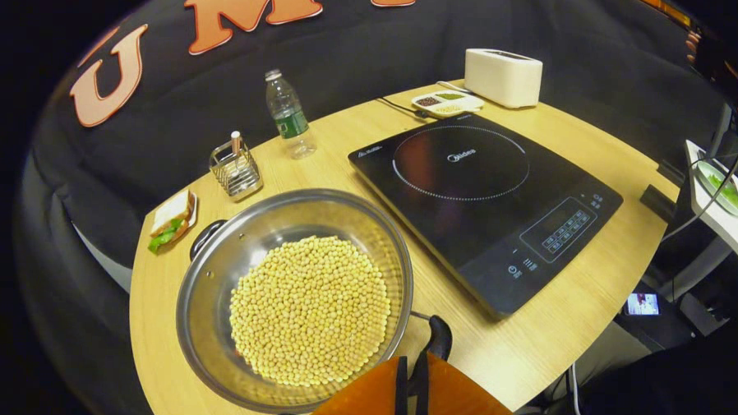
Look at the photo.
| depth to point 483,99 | 61.8 cm. |
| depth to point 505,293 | 19.2 cm. |
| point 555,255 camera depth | 20.5 cm. |
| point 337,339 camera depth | 22.5 cm. |
